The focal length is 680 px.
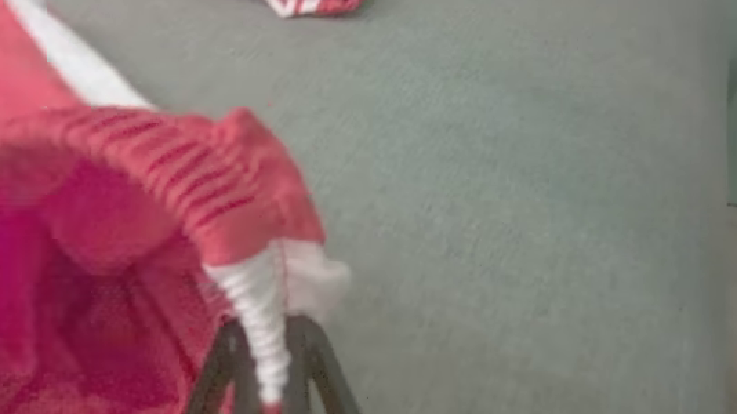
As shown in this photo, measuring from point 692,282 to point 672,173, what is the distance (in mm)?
58

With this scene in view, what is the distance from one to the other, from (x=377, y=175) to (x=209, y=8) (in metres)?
0.147

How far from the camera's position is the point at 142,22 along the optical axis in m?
0.332

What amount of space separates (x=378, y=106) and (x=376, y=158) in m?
0.034

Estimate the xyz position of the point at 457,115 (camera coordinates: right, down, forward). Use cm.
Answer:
(3.6, -3.8, 30.1)

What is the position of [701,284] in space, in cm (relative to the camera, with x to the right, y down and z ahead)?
(12.1, 3.0, 26.5)

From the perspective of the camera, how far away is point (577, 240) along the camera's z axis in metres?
0.262

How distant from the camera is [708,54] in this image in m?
0.384

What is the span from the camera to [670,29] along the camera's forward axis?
0.392 m

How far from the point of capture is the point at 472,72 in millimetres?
327

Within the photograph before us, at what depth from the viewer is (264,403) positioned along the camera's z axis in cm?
8.6

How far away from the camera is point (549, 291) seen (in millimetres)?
240

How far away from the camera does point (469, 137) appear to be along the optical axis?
29.1 centimetres

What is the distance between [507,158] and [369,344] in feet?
0.373

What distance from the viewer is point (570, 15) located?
382 millimetres

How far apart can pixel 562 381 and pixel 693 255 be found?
0.092 meters

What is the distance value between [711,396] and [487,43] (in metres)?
0.191

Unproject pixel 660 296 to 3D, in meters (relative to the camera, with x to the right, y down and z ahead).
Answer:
(0.103, 0.032, 0.254)
